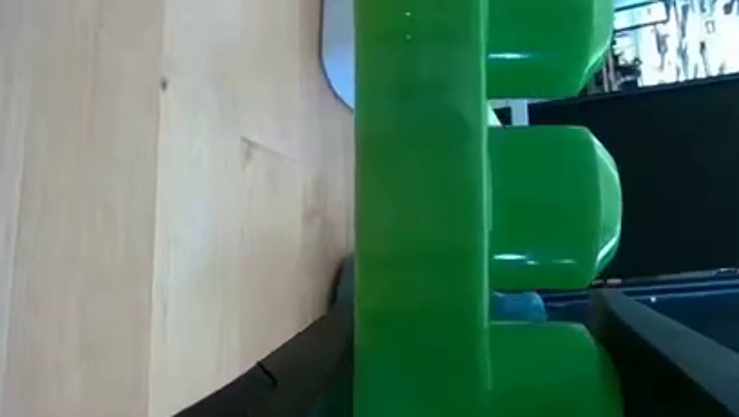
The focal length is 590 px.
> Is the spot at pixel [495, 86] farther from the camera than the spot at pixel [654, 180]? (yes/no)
no
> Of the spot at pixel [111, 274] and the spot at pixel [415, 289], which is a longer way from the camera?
spot at pixel [111, 274]
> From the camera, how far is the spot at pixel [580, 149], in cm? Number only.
8.6
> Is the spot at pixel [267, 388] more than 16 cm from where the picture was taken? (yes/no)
no
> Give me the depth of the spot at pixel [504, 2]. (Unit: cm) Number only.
8.6
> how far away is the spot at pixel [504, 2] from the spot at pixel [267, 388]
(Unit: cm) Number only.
6.3
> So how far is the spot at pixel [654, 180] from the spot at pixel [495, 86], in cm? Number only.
114.2
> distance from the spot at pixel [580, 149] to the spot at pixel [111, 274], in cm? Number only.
15.5
